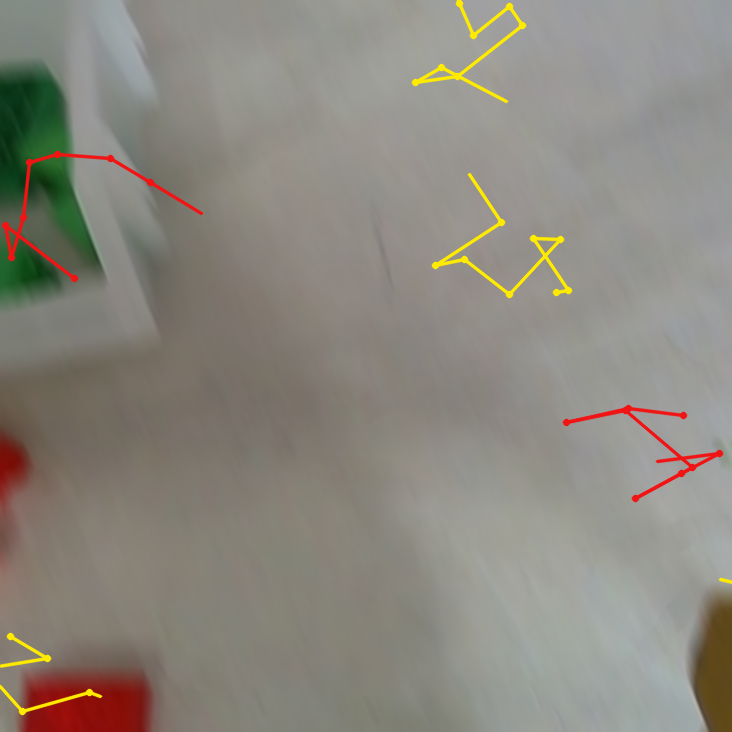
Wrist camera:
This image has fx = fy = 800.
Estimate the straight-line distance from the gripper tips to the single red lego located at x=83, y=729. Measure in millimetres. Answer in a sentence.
The single red lego located at x=83, y=729 sits 206 mm from the gripper's fingertips.
